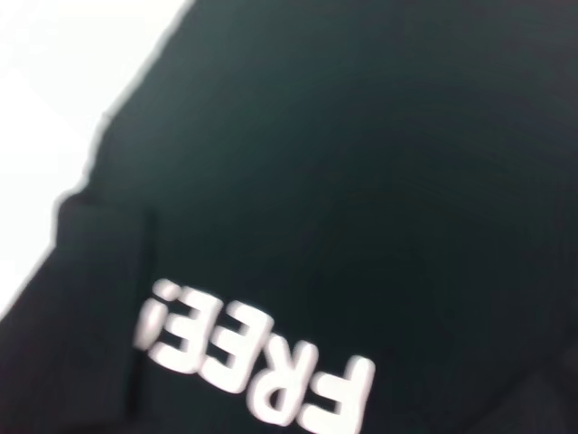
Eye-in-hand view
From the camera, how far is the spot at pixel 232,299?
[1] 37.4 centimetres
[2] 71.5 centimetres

1

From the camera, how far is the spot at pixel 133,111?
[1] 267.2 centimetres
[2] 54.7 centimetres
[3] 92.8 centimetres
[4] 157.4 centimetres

2

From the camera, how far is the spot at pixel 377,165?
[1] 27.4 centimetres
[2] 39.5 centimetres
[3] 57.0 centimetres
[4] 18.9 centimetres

2

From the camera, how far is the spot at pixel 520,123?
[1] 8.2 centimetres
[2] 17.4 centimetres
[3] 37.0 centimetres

3

